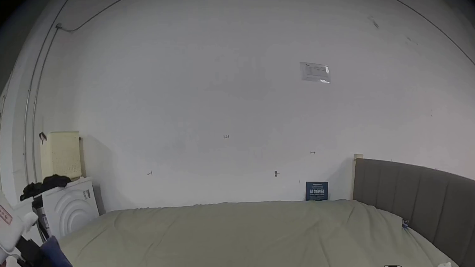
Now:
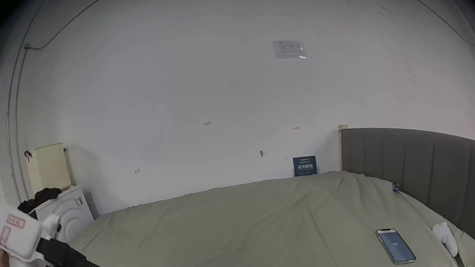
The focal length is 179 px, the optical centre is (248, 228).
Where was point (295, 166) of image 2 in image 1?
[307, 190]
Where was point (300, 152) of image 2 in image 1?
[313, 177]
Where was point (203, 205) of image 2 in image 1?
[214, 219]
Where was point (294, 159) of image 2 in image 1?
[307, 183]
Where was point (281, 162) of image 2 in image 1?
[293, 184]
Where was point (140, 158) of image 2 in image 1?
[155, 161]
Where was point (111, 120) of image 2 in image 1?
[130, 118]
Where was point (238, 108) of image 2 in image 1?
[258, 125]
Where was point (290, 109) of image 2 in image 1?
[309, 132]
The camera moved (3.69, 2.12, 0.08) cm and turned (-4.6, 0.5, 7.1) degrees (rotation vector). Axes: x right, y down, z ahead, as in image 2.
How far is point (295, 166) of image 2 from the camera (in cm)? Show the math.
In image 1: (307, 190)
Lens distortion: small
With the camera's turn undone = (307, 190) rotated by (4.6, -0.5, -7.1) degrees = (300, 168)
Parallax in x = 300 - 295 = 5 px, too small to triangulate
Depth by eye ≈ 125.0 cm
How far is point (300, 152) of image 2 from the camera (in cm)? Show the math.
In image 1: (313, 177)
Lens distortion: too large to triangulate
Depth by eye ≈ 120.6 cm
